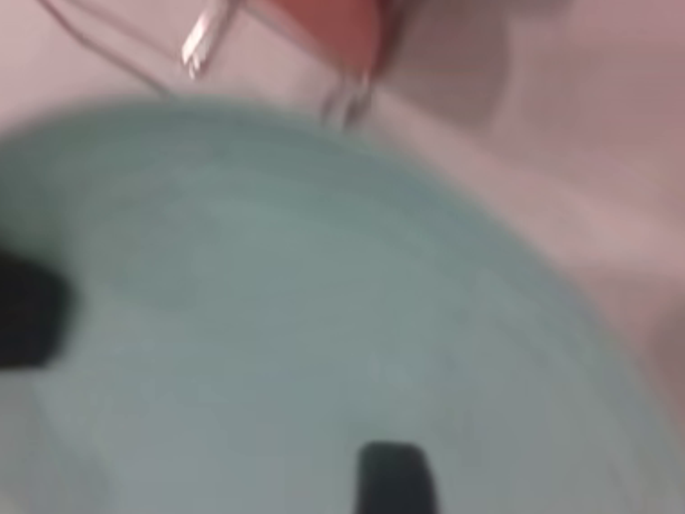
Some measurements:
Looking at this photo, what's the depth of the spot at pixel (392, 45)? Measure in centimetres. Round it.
39 cm.
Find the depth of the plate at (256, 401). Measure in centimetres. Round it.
22 cm.
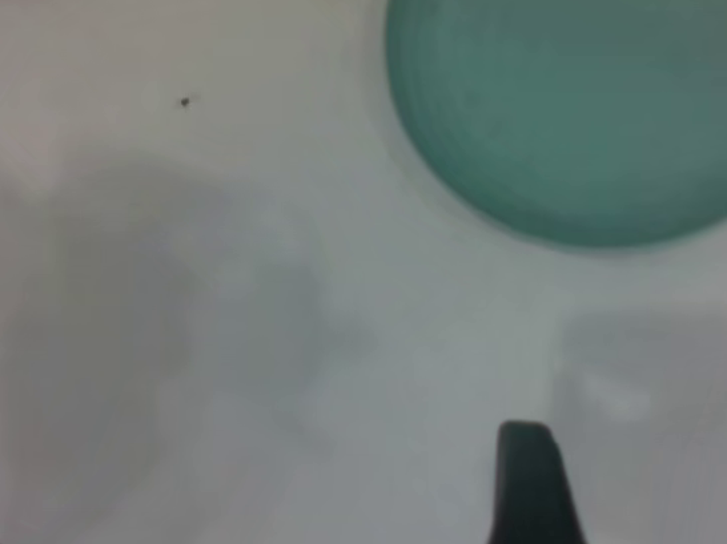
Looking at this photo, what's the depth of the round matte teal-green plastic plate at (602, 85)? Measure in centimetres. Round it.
39 cm.
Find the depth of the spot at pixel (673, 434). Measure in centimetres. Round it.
36 cm.
